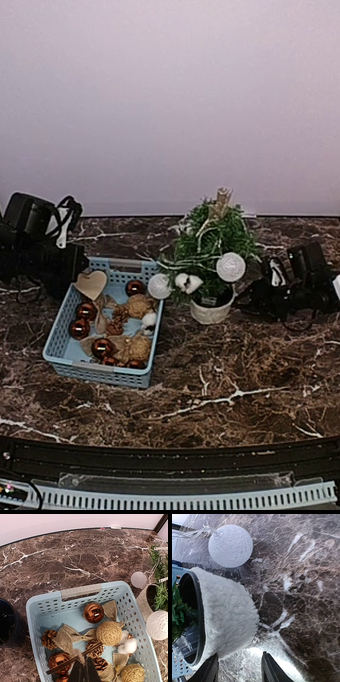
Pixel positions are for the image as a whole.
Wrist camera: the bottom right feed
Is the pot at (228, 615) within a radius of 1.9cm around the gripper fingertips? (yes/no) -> No
